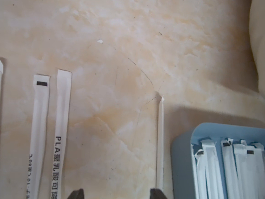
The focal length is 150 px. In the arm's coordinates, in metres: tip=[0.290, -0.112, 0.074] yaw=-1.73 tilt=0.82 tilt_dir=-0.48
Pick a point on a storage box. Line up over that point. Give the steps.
Storage box: at (182, 165)
Spot straight below the gripper: (94, 184)
Error right in the picture: about 0.090 m
Error up in the picture: about 0.016 m
Picture right, in the arm's axes = (cos(yaw), sin(yaw)) = (cos(-1.73), sin(-1.73)) = (-0.159, -0.987)
Picture up, in the arm's axes = (-sin(yaw), cos(yaw)) = (0.987, -0.159)
Move = error right * picture right + error up * picture up = 0.090 * (-0.159, -0.987) + 0.016 * (0.987, -0.159) = (0.001, -0.091) m
Target = tip + move = (0.290, -0.112) + (0.001, -0.091) = (0.291, -0.203) m
Length of the move = sqrt(0.001^2 + (-0.091)^2) = 0.091 m
Lined up before the move (within 0.02 m)? 0.091 >= 0.02, so no
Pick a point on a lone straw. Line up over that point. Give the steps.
Lone straw: at (160, 141)
Spot straight below the gripper: (94, 184)
Error right in the picture: about 0.080 m
Error up in the picture: about 0.042 m
Picture right, in the arm's axes = (cos(yaw), sin(yaw)) = (cos(-1.73), sin(-1.73)) = (-0.159, -0.987)
Picture up, in the arm's axes = (-sin(yaw), cos(yaw)) = (0.987, -0.159)
Move = error right * picture right + error up * picture up = 0.080 * (-0.159, -0.987) + 0.042 * (0.987, -0.159) = (0.029, -0.086) m
Target = tip + move = (0.290, -0.112) + (0.029, -0.086) = (0.319, -0.198) m
Length of the move = sqrt(0.029^2 + (-0.086)^2) = 0.091 m
Lined up before the move (within 0.02 m)? 0.091 >= 0.02, so no
